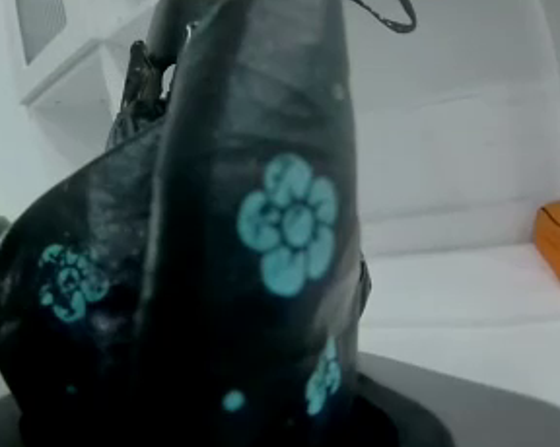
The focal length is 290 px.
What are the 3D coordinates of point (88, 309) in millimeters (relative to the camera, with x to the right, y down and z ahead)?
(-40, 20, 54)

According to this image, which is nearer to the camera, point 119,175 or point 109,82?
point 119,175

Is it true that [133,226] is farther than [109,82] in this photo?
No

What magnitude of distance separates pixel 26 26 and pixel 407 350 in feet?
2.976

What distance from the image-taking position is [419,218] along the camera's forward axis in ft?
1.872

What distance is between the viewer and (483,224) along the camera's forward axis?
53.1cm

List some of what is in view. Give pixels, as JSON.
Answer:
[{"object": "umbrella", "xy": [205, 261]}]

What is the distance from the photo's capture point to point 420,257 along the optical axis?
564mm

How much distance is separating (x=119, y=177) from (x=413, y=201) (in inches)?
23.20

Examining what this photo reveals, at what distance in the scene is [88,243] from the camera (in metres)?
0.055

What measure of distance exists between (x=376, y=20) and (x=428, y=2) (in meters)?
0.101

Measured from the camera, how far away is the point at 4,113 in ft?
3.025

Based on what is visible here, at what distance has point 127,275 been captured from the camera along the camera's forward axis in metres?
0.057

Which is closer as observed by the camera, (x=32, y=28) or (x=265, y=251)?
(x=265, y=251)

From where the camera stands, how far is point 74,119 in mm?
576

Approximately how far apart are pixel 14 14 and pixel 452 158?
0.969 metres

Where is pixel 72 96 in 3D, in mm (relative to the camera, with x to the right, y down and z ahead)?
(-447, -281, 504)

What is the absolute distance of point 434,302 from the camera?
0.432 metres
